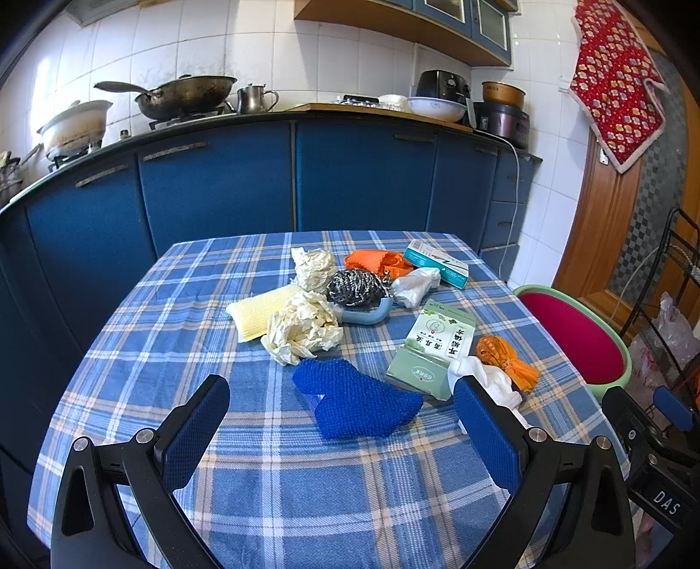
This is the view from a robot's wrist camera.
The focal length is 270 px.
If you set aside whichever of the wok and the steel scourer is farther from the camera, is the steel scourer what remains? yes
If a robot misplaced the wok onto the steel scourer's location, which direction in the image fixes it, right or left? left
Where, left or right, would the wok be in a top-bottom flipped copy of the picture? left
